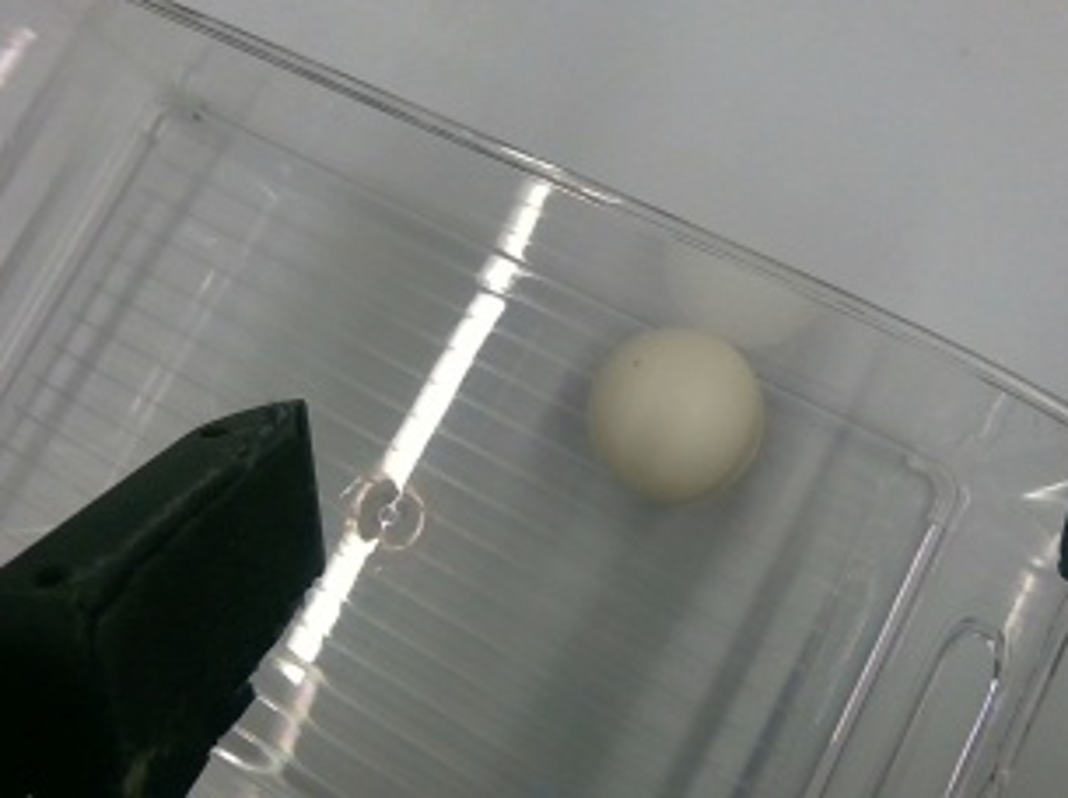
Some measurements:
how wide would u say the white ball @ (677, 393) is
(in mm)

40mm

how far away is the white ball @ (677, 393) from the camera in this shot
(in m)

0.172m

